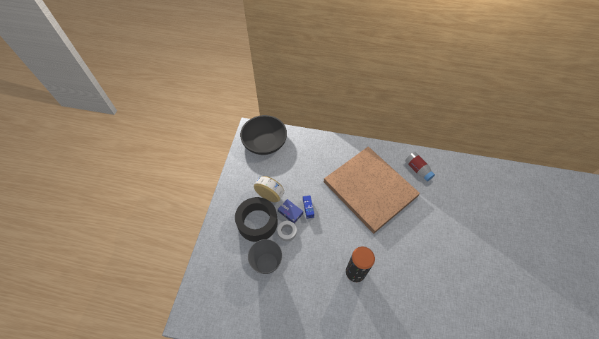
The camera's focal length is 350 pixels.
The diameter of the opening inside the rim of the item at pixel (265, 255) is 8.4cm.
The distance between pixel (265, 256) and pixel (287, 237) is 7.6cm.
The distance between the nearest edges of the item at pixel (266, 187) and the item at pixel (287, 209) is 1.2cm.
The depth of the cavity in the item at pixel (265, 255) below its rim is 6.5cm.
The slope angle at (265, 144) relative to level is 0°.
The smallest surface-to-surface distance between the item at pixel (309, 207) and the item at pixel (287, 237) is 4.1cm.
